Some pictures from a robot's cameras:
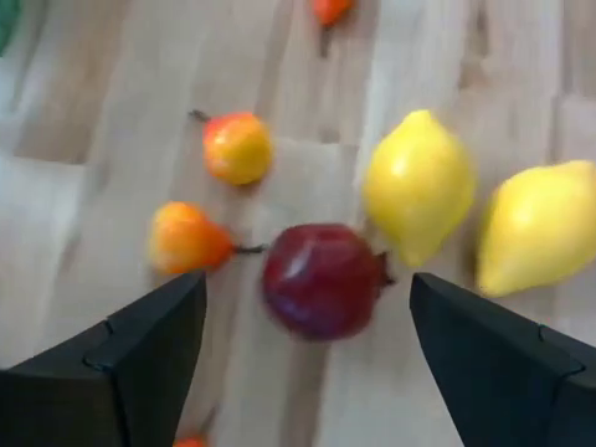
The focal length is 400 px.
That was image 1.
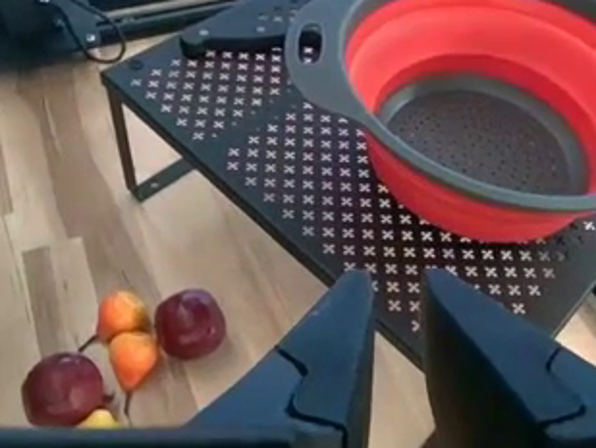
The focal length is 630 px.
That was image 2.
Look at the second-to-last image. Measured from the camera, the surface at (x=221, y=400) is 173 mm away.
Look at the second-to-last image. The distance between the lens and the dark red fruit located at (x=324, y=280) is 135 mm.
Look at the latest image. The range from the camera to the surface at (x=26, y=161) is 545 mm.
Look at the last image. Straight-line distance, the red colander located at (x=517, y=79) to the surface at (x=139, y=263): 310 mm.
